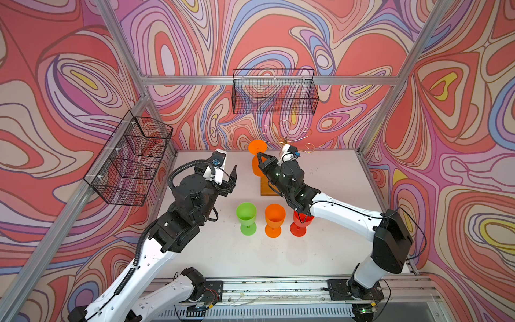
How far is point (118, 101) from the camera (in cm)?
78.8
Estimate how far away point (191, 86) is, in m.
0.97
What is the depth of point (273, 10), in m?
0.77
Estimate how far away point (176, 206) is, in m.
0.46
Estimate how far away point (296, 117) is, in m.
1.12
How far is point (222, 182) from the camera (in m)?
0.54
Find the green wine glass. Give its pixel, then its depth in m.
(246, 211), 0.839 m
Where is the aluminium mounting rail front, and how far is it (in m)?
(278, 300), 0.736 m
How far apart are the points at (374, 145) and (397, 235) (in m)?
0.82
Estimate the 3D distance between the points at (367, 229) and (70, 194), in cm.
83.1
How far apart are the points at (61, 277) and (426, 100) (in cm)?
137.5
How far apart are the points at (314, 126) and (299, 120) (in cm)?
10.0
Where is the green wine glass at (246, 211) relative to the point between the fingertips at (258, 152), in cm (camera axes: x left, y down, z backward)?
5.2, 24.4, -8.5
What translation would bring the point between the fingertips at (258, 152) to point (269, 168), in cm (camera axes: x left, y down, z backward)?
-3.7, 6.2, 7.9
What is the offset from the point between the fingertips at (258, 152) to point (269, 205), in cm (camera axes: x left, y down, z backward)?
-4.5, 21.3, -4.8
